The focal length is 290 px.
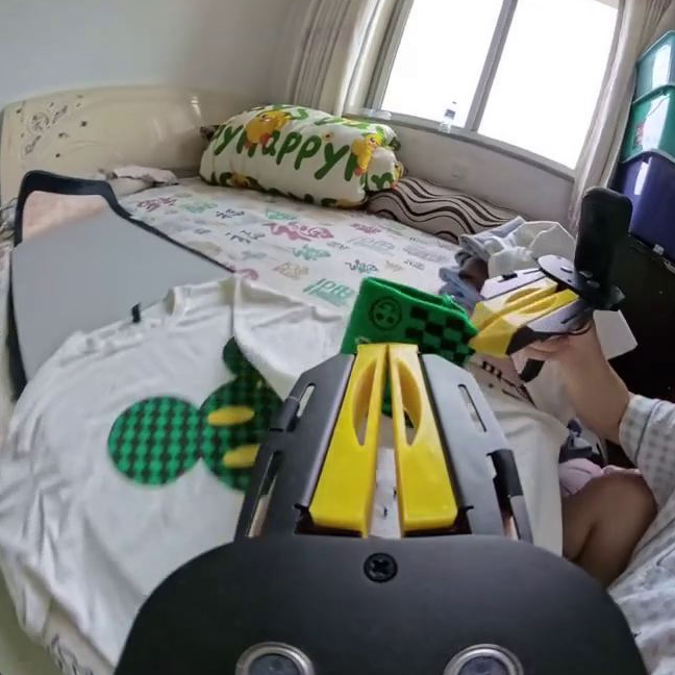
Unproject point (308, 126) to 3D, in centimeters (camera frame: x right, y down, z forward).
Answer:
(-17.1, -99.0, 117.8)

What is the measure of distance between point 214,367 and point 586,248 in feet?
1.40

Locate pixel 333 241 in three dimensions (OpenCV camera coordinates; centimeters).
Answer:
(-1.6, -29.6, 87.4)

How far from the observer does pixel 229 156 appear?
4.188ft

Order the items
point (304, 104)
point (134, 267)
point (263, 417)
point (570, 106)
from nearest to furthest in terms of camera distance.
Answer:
1. point (263, 417)
2. point (134, 267)
3. point (570, 106)
4. point (304, 104)

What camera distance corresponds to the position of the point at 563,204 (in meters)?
1.08

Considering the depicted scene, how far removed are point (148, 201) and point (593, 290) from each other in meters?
1.45

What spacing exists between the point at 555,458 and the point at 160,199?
5.005ft

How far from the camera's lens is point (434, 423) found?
0.267 feet

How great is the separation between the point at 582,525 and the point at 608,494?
0.07 meters

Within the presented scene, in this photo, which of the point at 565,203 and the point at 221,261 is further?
the point at 565,203

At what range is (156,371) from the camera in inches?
13.27

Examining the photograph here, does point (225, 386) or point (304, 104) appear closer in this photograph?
point (225, 386)

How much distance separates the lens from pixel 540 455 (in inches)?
11.95

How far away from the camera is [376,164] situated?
1.20m

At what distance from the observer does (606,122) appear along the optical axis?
69.3 cm

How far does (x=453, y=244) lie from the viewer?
1177 mm

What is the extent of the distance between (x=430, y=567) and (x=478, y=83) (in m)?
2.07

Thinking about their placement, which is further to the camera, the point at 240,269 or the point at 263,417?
the point at 240,269

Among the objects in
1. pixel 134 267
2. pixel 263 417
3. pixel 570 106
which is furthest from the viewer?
pixel 570 106

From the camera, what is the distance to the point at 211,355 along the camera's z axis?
37.8 centimetres

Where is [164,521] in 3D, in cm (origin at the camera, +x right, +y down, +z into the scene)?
(-15.6, 15.5, 20.1)

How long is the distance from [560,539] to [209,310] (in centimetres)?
57.5
